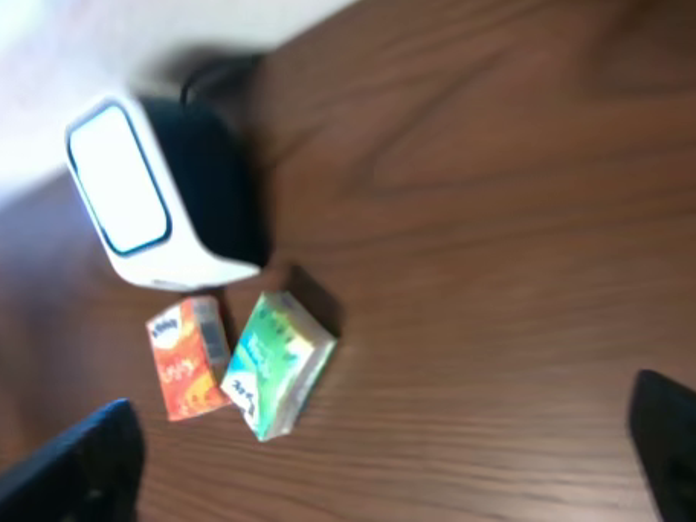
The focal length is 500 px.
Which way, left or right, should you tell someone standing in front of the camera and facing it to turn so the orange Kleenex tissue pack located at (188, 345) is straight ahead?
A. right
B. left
A

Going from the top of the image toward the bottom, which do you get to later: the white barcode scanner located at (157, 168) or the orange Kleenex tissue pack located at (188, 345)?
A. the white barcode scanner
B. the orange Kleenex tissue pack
B

